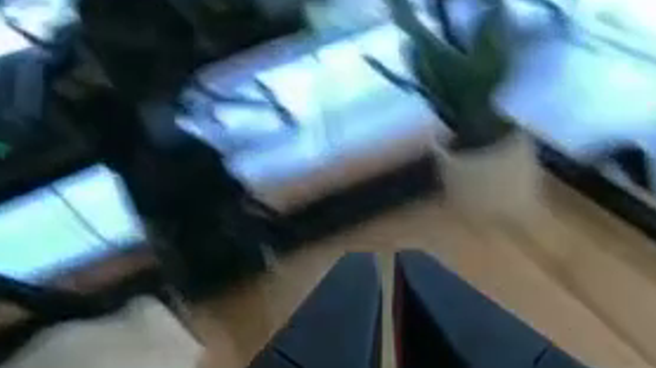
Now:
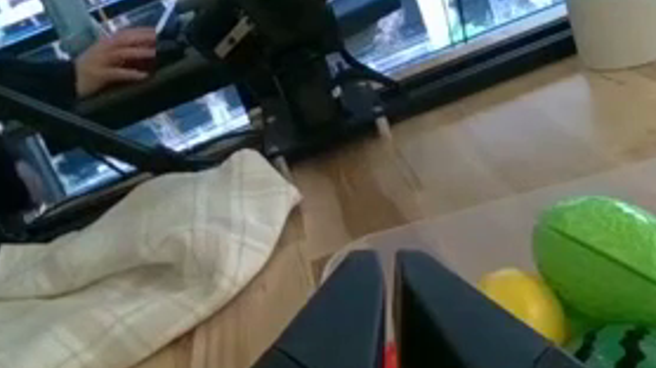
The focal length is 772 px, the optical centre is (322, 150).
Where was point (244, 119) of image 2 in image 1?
[126, 233]
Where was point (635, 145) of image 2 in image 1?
hidden
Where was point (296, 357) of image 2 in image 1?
on the gripper
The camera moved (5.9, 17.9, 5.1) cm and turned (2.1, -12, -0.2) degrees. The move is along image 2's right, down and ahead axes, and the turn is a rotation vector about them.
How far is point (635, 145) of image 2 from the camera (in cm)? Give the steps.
Same point in image 1: hidden, so can't triangulate
Depth ≈ 56.2 cm
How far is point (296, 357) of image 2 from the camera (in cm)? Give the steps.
Same point in image 1: it moves with the camera, so can't triangulate
Depth ≈ 7.3 cm
